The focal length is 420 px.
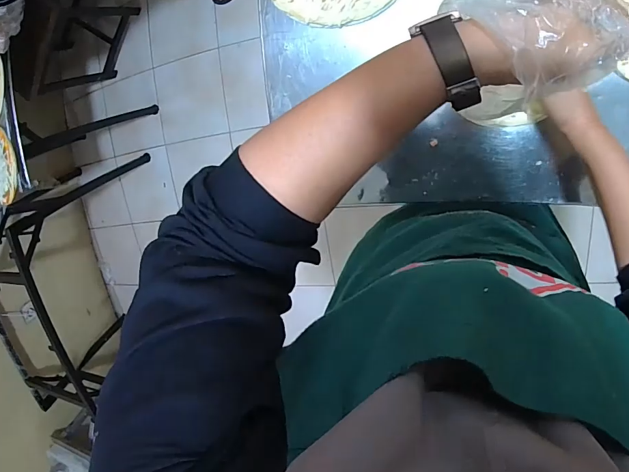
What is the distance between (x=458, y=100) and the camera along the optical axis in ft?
0.68

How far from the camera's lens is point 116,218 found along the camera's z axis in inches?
68.41

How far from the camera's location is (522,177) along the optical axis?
1.711 ft

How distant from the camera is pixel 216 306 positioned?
21.5 cm

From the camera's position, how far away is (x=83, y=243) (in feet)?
5.23

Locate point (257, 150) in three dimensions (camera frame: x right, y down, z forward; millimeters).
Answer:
(-35, -50, 246)

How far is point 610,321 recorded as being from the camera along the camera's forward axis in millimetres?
207

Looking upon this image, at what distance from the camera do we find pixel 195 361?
0.644ft

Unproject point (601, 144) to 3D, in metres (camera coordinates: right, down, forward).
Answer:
(0.259, -0.093, 0.316)

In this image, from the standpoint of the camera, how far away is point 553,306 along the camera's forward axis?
0.641 feet

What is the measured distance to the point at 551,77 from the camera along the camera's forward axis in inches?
6.88

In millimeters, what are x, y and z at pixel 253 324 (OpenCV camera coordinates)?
(-33, 45, 215)
